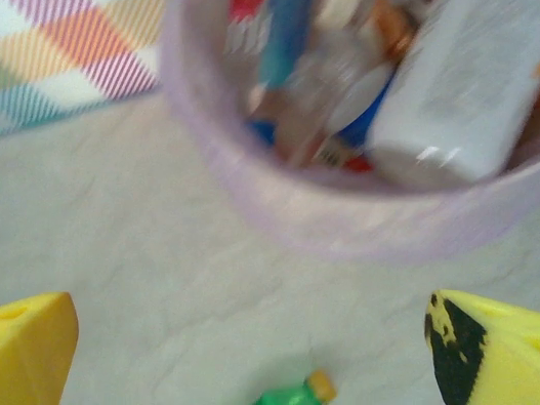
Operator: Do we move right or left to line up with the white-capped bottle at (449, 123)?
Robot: From what I can see, right.
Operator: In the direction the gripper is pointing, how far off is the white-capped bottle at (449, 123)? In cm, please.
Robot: About 11.0 centimeters, forward only.
